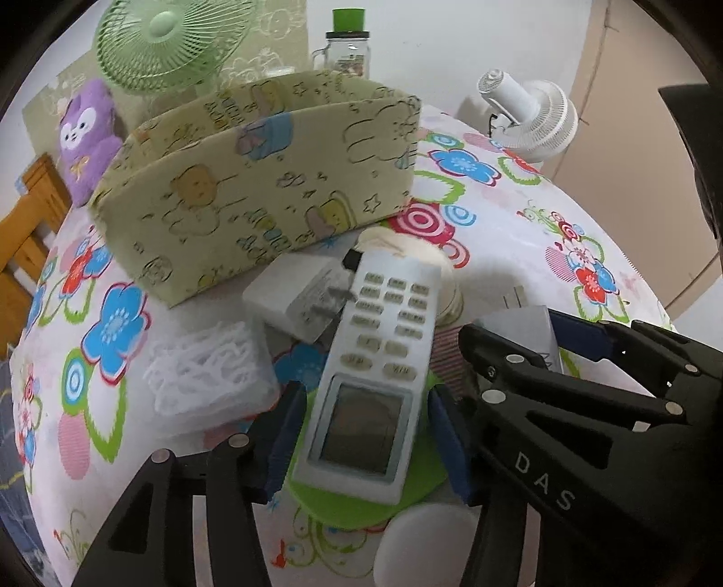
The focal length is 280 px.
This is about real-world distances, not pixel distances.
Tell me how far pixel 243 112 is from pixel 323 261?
19.7 cm

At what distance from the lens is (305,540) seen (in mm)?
102

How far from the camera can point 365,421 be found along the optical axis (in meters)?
0.10

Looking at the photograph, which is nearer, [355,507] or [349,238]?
[355,507]

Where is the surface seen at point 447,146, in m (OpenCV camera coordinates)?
(0.105, -0.215, 0.294)

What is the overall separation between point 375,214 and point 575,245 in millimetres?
205

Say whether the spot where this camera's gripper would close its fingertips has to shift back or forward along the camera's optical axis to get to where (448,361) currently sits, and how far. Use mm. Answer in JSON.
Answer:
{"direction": "forward", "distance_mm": 22}

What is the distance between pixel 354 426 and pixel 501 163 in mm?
349

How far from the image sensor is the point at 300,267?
142 millimetres

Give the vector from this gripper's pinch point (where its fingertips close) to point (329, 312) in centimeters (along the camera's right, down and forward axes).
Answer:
(-1.7, -3.6, 0.3)

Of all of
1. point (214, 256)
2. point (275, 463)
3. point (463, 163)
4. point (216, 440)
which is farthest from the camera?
point (463, 163)

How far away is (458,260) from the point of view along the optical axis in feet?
0.63

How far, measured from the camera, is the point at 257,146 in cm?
10.8

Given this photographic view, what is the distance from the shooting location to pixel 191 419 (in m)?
0.12

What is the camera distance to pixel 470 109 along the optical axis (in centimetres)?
64.4

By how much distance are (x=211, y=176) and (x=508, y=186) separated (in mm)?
287

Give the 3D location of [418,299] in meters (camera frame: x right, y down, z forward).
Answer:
(0.026, -0.008, 0.134)

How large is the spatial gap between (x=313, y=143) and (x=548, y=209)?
0.26 m

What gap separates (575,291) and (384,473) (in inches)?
8.26

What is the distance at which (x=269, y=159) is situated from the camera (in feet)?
0.39

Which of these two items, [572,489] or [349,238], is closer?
[572,489]

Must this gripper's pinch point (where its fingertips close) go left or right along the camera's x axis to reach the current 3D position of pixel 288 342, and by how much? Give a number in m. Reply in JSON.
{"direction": "left", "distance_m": 0.044}

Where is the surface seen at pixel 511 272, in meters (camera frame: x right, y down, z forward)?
(0.111, -0.033, 0.189)

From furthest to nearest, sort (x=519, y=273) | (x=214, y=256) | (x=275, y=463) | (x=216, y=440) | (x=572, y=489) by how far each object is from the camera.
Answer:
(x=519, y=273) > (x=214, y=256) > (x=216, y=440) > (x=275, y=463) > (x=572, y=489)

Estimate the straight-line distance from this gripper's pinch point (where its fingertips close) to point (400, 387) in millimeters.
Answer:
26

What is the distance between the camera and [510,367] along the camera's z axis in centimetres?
8.8

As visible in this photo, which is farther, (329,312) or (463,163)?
(463,163)
